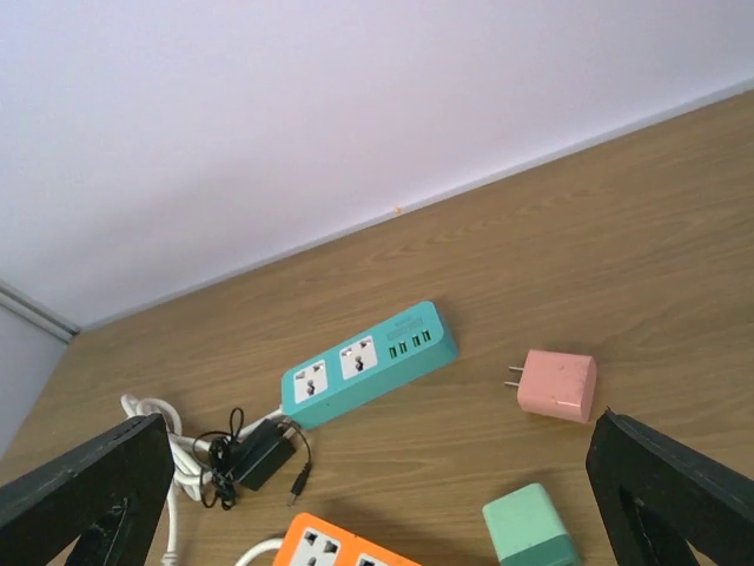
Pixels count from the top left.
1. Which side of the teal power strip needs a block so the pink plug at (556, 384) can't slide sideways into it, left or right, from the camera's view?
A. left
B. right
B
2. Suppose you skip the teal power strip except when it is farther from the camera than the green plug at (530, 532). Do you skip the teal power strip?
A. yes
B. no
B
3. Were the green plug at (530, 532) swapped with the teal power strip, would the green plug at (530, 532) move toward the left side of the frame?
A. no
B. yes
B
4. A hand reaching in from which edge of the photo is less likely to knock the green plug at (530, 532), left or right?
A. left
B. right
A
